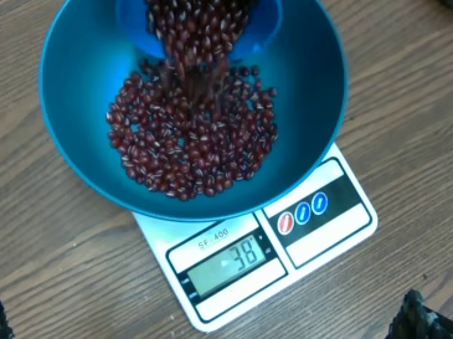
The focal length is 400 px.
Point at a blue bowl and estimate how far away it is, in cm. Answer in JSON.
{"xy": [89, 55], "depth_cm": 25.8}
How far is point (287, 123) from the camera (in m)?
0.271
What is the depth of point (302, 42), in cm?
25.3
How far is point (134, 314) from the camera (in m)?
0.283
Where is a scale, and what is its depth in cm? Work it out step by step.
Location: (231, 260)
Edges: (166, 276), (354, 177)
Size in the image = √((354 - 166)² + (276 - 177)²) = 212 px
Real size ≈ 15.1 cm
Distance from the camera = focal length × real size / size in the image = 400 × 15.1 / 212 = 28.5 cm
